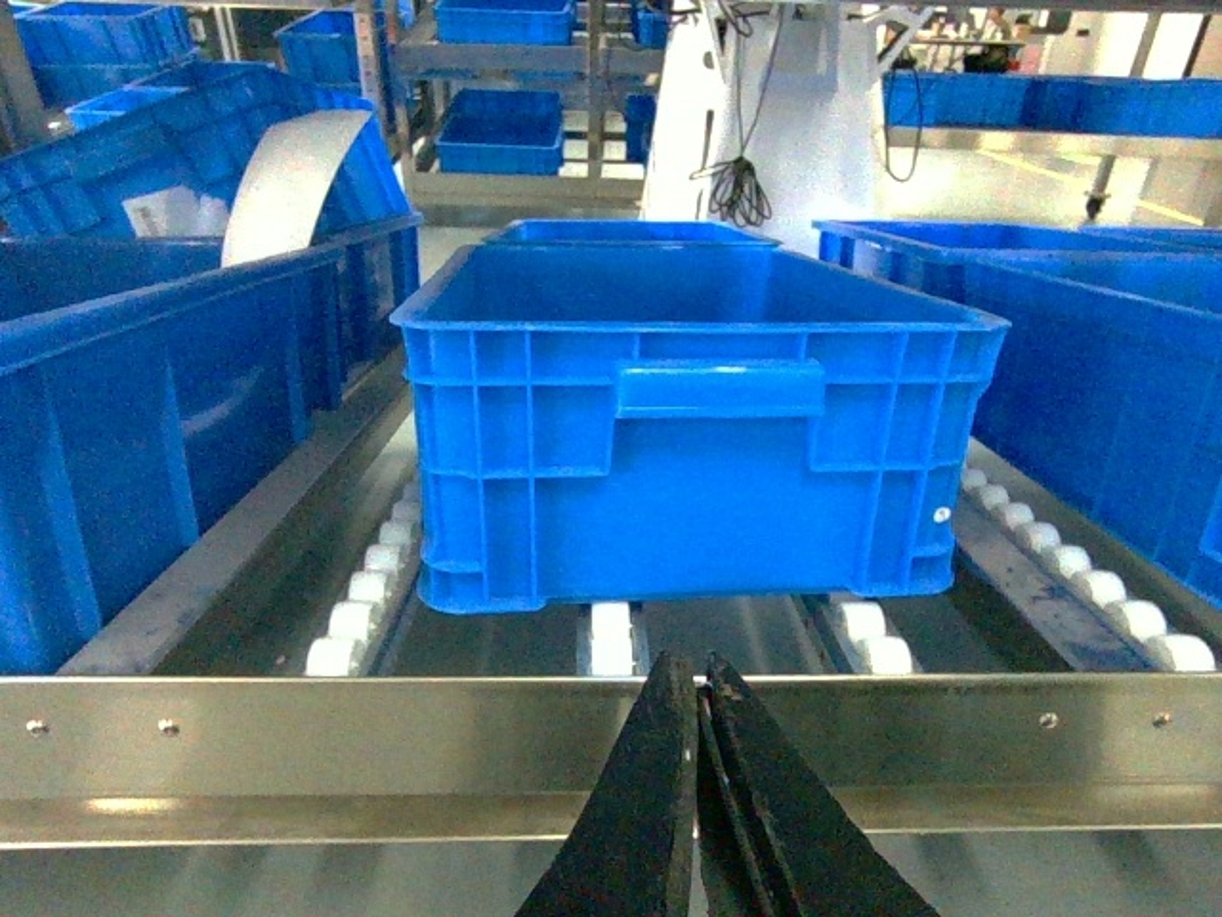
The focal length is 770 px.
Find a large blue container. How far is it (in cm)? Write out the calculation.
Position in the image: (655, 421)
Opposite edges: (419, 431), (972, 409)
Size in pixels = √((972 − 419)² + (431 − 409)²) = 553 px
Real size ≈ 29.2 cm
Depth = focal length × real size / size in pixels = 770 × 29.2 / 553 = 40.7 cm
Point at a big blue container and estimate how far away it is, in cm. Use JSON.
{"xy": [163, 377], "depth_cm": 43.6}
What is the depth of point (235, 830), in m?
0.376
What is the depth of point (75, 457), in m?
0.365
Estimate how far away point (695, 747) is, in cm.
7.9
